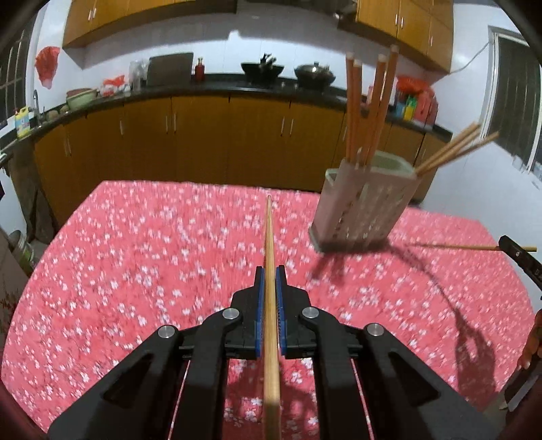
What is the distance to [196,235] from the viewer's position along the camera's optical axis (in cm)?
29.3

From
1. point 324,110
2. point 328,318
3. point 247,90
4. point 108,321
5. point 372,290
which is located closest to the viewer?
point 328,318

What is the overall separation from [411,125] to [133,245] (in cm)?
183.5

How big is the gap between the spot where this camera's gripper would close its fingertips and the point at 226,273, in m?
0.134

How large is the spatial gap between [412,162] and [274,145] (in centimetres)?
121.0

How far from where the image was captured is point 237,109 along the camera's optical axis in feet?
3.770

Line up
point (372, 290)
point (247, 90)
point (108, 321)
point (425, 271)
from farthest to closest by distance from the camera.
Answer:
point (247, 90)
point (425, 271)
point (372, 290)
point (108, 321)

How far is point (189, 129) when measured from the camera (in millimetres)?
1189

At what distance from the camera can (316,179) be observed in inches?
60.20

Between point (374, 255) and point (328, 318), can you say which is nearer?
point (328, 318)

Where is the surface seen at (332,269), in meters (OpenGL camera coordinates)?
(0.086, -0.068, -0.276)

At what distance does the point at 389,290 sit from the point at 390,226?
0.100m

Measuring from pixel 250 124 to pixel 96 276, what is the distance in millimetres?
1233

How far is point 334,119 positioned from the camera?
123.9 cm

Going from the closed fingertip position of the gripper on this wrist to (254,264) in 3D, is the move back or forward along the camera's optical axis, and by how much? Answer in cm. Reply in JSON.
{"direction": "forward", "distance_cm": 13.7}

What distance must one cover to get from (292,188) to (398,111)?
133.6 cm

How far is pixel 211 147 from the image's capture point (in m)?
1.292

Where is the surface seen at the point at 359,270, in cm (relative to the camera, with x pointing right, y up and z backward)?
(13.0, -7.4, -27.8)

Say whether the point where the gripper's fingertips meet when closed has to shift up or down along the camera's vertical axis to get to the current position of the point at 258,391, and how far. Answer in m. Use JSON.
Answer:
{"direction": "down", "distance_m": 0.124}

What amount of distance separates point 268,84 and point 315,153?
614 millimetres

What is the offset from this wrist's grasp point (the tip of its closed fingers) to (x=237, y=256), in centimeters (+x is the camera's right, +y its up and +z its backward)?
(-4.3, -1.4, -14.4)

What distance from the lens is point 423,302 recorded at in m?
0.235

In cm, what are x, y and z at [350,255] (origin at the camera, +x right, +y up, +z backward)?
(12.2, -5.4, -30.1)

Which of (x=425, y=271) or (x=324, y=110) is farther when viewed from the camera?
(x=324, y=110)

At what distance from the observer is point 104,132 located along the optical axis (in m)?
1.068

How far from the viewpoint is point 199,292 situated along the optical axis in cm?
22.2
